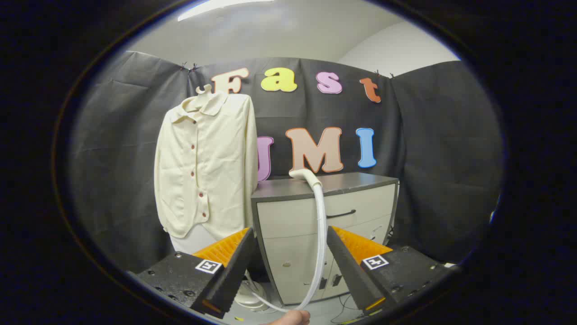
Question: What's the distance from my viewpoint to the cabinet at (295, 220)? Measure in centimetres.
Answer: about 42.4 cm

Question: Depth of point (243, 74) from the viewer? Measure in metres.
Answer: about 0.752 m

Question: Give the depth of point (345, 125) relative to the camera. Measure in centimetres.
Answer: about 89.5 cm

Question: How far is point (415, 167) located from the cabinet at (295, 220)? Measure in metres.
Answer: about 1.129 m

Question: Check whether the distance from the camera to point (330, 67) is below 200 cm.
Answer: yes

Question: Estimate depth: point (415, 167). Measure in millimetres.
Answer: about 903 mm

